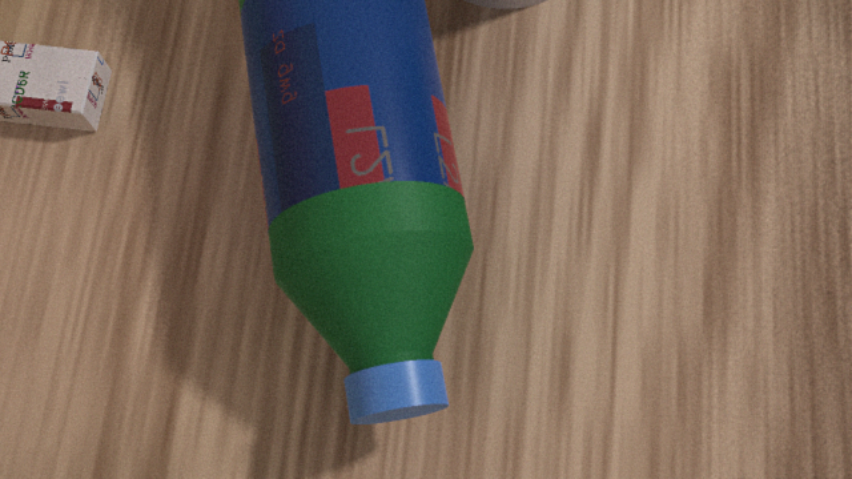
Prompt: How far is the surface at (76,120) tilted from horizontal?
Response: 90 deg

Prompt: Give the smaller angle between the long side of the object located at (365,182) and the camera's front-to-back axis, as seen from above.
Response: 11 deg

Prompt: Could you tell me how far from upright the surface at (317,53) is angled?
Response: 77 deg

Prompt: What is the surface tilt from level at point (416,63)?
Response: 46 deg

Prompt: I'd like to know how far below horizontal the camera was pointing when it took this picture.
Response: 72 deg

